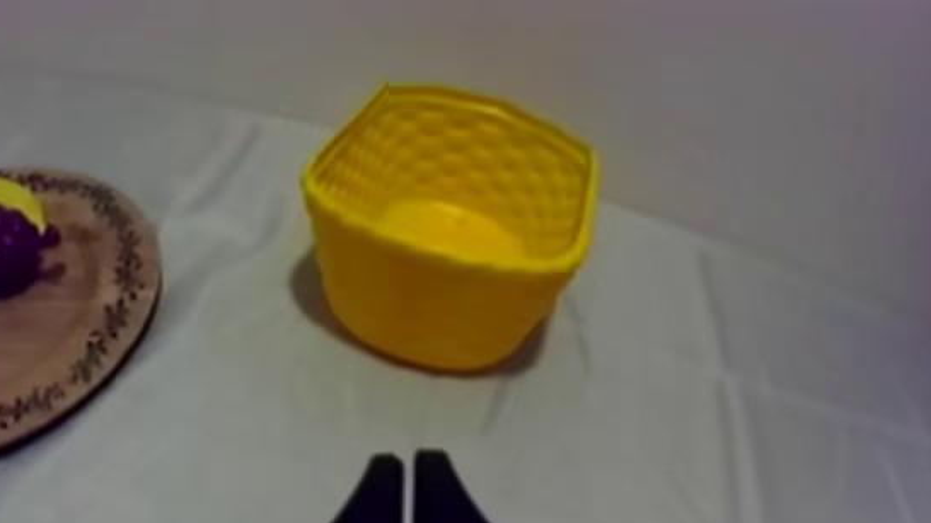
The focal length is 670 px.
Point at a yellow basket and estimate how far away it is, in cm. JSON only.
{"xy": [445, 169], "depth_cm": 55.5}
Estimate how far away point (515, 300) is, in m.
0.378
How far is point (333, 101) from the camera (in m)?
0.630
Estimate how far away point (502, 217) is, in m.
0.562
